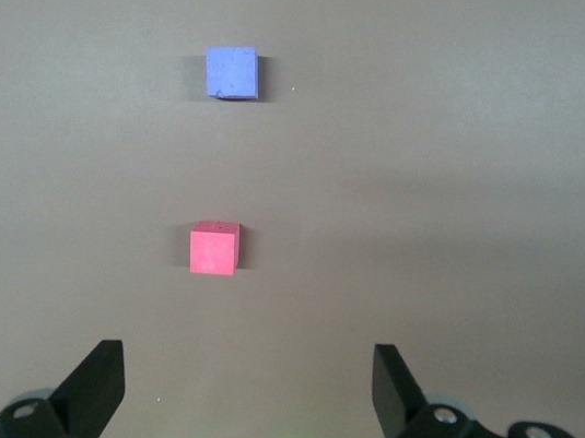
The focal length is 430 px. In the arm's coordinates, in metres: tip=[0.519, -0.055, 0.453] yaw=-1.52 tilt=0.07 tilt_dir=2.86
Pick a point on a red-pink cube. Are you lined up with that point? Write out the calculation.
Red-pink cube: pixel (212, 238)
Where the gripper would land: (276, 201)
Gap right in the picture ≈ -0.085 m
Gap up in the picture ≈ -0.041 m
Picture right, in the arm's axes = (cos(yaw), sin(yaw)) = (cos(-1.52), sin(-1.52)) = (0.051, -0.999)
Picture up, in the arm's axes = (-sin(yaw), cos(yaw)) = (0.999, 0.051)
Move = gap right × picture right + gap up × picture up = -0.085 × (0.051, -0.999) + (-0.041) × (0.999, 0.051) = (-0.045, 0.083) m
New position = tip + move = (0.519, -0.055) + (-0.045, 0.083) = (0.474, 0.028) m
Distance to move = √((-0.045)² + 0.083²) = 0.094 m
Lined up (within 0.02 m)? 0.094 ≥ 0.02, so no
